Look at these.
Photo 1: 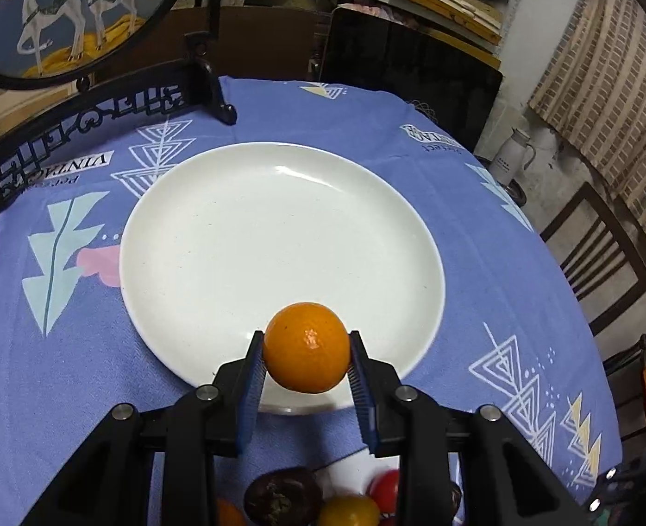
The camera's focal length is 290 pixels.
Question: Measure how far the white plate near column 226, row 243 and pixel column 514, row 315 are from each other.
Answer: Around 304 millimeters.

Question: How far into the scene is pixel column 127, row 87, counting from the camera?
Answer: Around 249 millimeters.

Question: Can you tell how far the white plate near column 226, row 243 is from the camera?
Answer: Around 222 millimeters.

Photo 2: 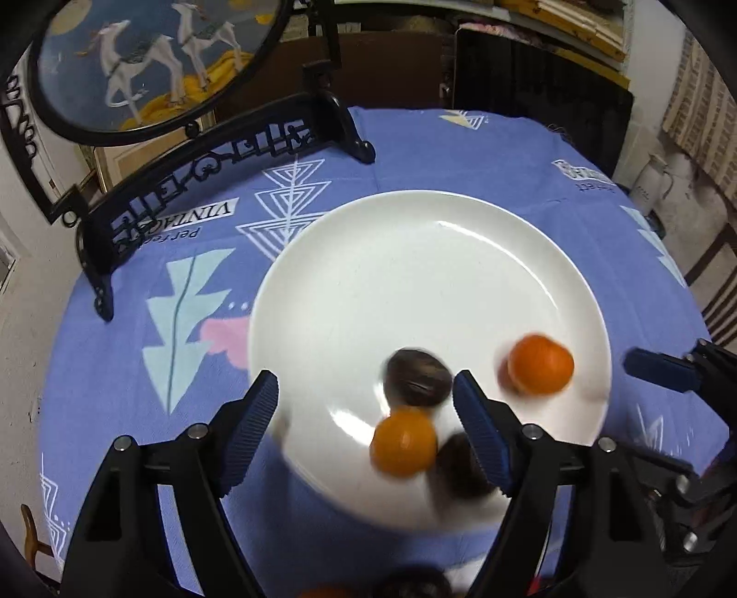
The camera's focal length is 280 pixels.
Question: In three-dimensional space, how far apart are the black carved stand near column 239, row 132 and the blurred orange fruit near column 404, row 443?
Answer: Around 347 millimeters.

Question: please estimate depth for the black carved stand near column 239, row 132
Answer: Around 266 millimeters.

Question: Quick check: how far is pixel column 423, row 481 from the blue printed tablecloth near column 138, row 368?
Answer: Around 243 millimeters.

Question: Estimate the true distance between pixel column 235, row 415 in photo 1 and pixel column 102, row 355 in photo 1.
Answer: Around 154 millimeters.

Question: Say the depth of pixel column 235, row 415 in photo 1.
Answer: Around 68 millimeters.

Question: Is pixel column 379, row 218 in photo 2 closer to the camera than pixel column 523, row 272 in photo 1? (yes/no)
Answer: Yes.

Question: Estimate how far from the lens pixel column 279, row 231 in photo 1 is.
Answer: Around 244 millimeters.

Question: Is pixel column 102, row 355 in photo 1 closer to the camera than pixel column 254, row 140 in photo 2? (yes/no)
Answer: Yes.

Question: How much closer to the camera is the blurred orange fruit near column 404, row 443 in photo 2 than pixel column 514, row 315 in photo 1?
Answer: 138 millimeters.

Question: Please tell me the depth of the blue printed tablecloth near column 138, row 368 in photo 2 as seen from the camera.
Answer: Around 187 millimeters.

